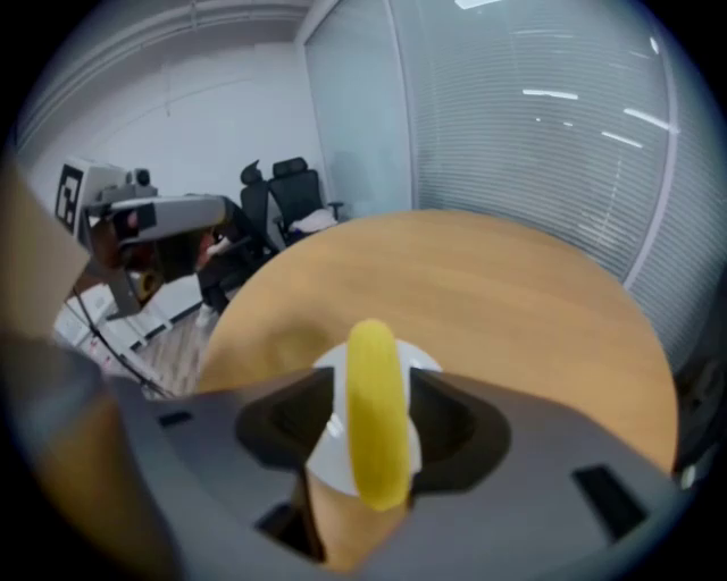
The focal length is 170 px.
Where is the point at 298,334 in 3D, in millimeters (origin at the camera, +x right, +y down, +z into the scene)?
(-97, 67, 231)

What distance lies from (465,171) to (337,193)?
1.278 meters

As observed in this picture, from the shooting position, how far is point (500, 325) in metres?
0.203

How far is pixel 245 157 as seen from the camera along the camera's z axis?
3.856 feet

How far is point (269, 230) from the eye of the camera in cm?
165.7

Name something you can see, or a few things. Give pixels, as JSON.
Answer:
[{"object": "cob", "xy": [372, 386]}]

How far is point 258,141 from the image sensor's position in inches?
45.79

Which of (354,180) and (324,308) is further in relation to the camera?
(354,180)

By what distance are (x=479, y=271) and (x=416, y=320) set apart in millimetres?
188

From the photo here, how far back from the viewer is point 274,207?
157.8 centimetres

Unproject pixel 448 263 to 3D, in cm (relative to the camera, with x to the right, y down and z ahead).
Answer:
(17.0, -4.9, 33.5)

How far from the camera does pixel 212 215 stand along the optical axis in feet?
0.340

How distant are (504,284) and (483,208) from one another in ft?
1.821

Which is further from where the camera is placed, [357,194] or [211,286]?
[357,194]

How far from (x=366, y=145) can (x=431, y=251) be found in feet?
3.479

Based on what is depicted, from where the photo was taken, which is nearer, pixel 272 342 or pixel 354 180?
pixel 272 342

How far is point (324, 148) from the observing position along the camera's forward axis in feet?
4.418

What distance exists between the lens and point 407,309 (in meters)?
0.251
